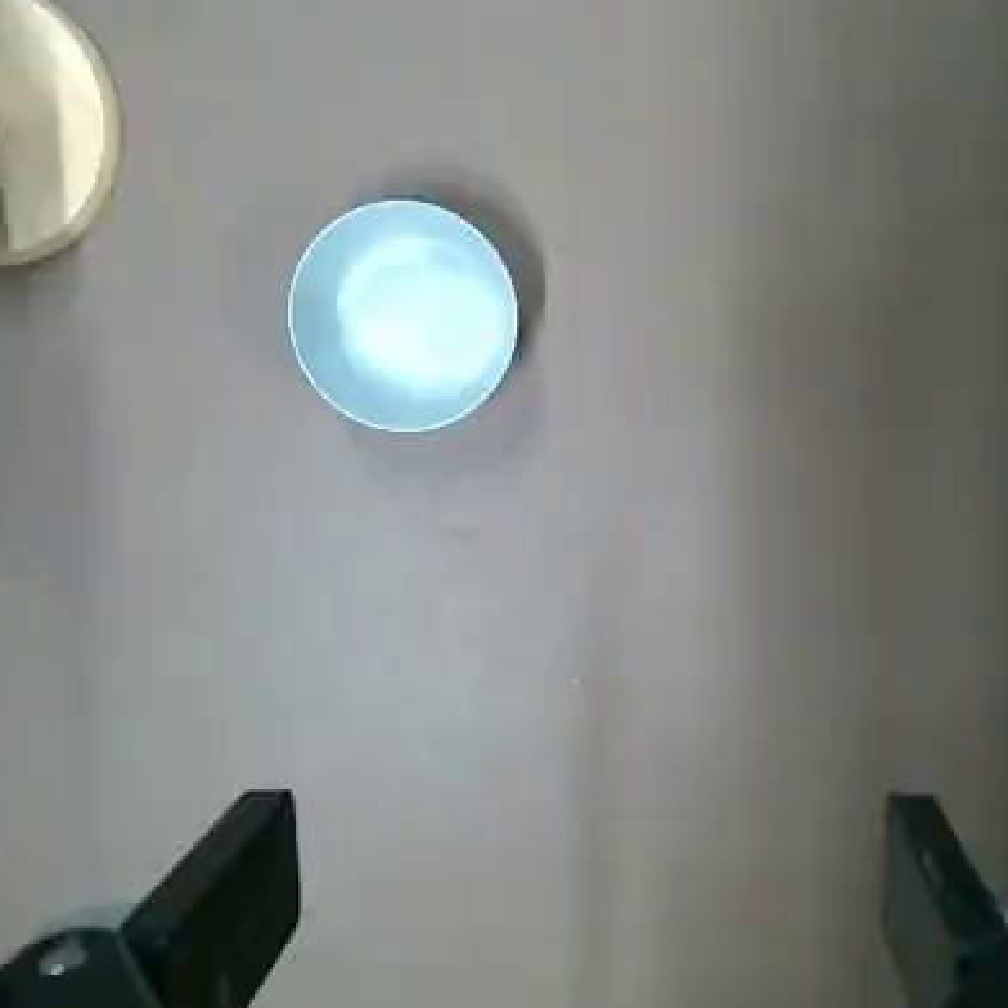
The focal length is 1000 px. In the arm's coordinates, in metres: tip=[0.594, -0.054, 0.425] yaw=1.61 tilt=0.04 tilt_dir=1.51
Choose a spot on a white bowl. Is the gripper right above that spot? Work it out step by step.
White bowl: at (402, 291)
Going straight down, the gripper lands at: (619, 476)
Error right in the image ~ -0.119 m
Error up in the image ~ 0.106 m
Image right, in the arm's axes = (cos(yaw), sin(yaw)) = (cos(1.61), sin(1.61)) = (-0.039, 0.999)
Image up, in the arm's axes = (-sin(yaw), cos(yaw)) = (-0.999, -0.039)
Move = error right * image right + error up * image up = -0.119 * (-0.039, 0.999) + 0.106 * (-0.999, -0.039) = (-0.101, -0.123) m
New position = tip + move = (0.594, -0.054) + (-0.101, -0.123) = (0.493, -0.177) m
Distance to move = sqrt((-0.101)**2 + (-0.123)**2) = 0.159 m
Lined up (within 0.02 m)? 0.159 >= 0.02, so no
